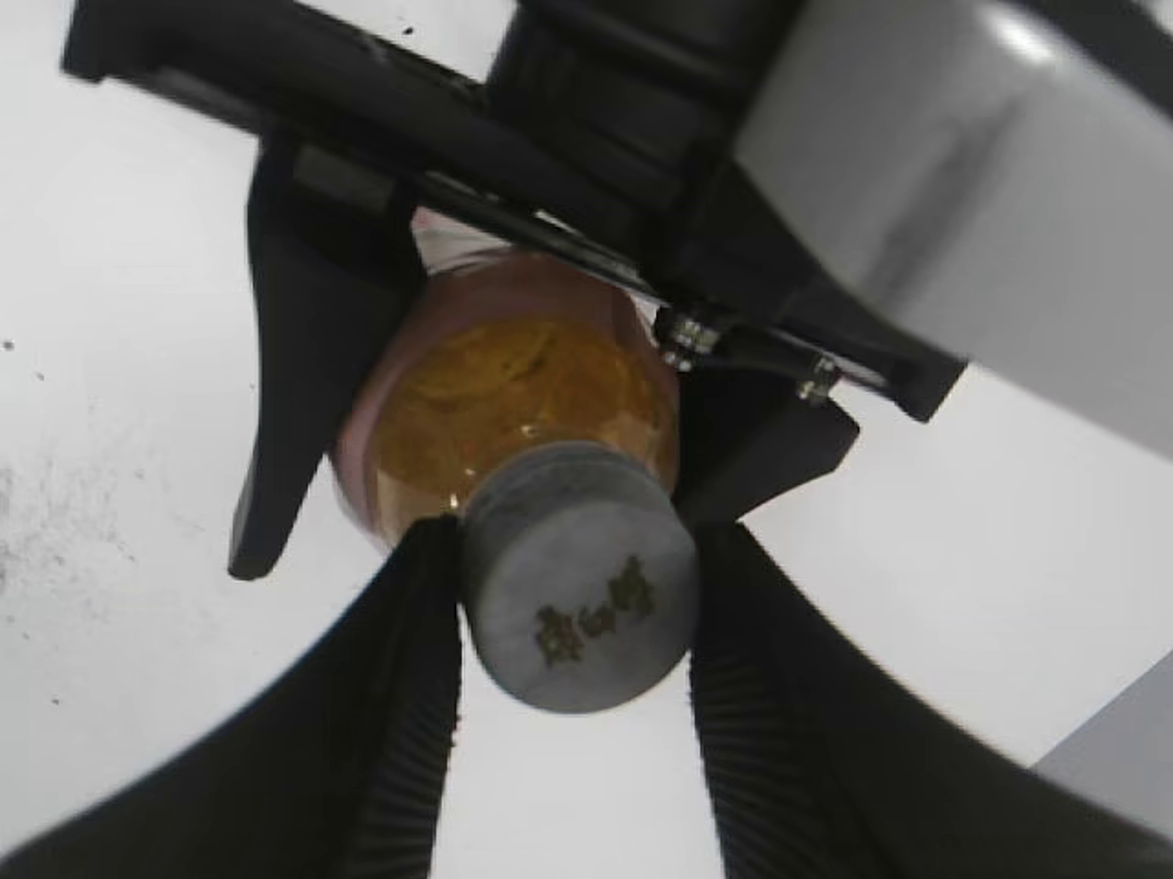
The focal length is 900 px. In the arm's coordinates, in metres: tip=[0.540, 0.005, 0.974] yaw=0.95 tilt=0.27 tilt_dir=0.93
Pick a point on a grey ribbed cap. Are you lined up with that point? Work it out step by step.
Grey ribbed cap: pixel (578, 597)
Where the gripper would land: (582, 594)
Gap right in the image ≈ -0.006 m
Gap up in the image ≈ 0.012 m
Image right, in the arm's axes = (cos(yaw), sin(yaw)) = (cos(0.95), sin(0.95)) = (0.582, 0.813)
Image up, in the arm's axes = (-sin(yaw), cos(yaw)) = (-0.813, 0.582)
Move = gap right × image right + gap up × image up = -0.006 × (0.582, 0.813) + 0.012 × (-0.813, 0.582) = (-0.013, 0.002) m
Target = tip + move = (0.540, 0.005) + (-0.013, 0.002) = (0.527, 0.007) m
Distance to move = √((-0.013)² + 0.002²) = 0.013 m
Lined up (within 0.02 m)? 0.013 < 0.02, so yes
